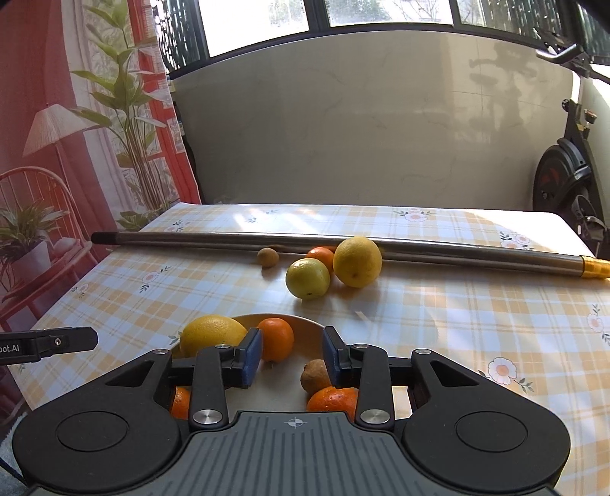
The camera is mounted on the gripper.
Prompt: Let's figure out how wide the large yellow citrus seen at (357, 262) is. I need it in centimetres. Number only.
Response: 5.4

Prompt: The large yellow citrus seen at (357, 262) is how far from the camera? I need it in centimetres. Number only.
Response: 29.7

